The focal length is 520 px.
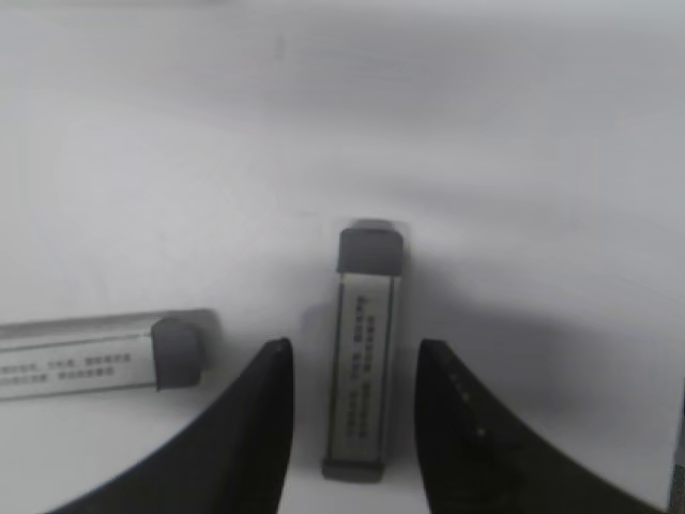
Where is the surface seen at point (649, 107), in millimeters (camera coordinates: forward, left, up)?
(122, -70, 30)

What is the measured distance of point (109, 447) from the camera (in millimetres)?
134

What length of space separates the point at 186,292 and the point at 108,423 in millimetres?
39

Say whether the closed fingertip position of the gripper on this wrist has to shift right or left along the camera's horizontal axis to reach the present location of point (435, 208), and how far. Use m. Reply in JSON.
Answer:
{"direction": "right", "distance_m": 0.020}

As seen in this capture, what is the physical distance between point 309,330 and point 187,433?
52 mm

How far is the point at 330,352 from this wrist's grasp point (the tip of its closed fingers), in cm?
0.8

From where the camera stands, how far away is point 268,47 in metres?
0.123

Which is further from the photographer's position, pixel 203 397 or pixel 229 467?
pixel 203 397

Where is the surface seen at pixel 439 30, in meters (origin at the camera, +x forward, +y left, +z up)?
(0.121, -0.022, 0.047)

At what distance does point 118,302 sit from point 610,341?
0.120 m

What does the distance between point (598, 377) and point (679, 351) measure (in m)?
0.020

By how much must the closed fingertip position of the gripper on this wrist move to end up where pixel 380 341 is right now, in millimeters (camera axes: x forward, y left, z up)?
(1, -6, 8)

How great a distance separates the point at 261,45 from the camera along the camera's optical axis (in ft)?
0.402

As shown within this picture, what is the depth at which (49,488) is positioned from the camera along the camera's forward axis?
135 millimetres

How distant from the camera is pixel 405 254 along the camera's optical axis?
0.127m

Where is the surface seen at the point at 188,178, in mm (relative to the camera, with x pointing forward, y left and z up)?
(126, 37, 14)

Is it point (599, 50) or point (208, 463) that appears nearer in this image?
point (208, 463)

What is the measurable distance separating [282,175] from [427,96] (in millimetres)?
39

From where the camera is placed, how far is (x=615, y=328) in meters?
0.127

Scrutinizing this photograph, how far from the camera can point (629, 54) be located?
12.0cm

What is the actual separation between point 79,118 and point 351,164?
0.214 feet

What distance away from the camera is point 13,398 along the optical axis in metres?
0.125

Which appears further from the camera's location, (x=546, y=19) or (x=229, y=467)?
(x=546, y=19)

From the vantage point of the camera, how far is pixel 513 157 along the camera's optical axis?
0.124 meters

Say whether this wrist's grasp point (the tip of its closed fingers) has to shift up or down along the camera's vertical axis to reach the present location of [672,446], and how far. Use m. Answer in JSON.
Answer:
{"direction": "down", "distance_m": 0.019}
